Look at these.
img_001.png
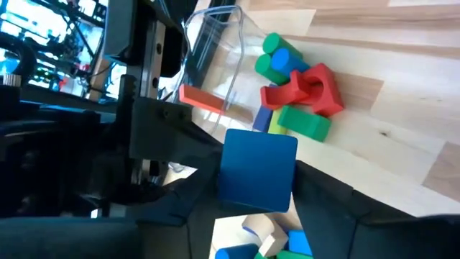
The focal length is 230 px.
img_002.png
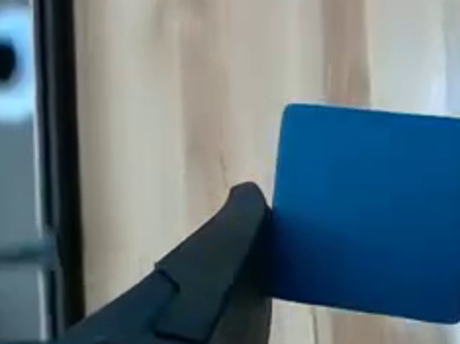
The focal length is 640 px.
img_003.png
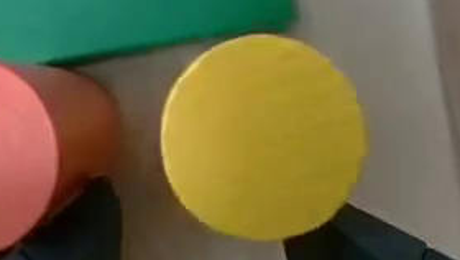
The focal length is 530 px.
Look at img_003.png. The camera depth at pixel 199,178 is 0.072 metres.
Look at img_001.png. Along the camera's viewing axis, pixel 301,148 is 0.323 metres out.
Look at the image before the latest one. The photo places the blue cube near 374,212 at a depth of 0.093 metres.
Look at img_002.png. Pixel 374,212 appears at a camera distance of 0.093 metres.
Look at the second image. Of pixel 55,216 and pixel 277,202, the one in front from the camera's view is pixel 277,202.
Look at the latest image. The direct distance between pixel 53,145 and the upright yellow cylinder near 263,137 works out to 0.029 metres.
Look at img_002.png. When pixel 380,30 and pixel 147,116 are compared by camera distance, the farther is pixel 147,116.
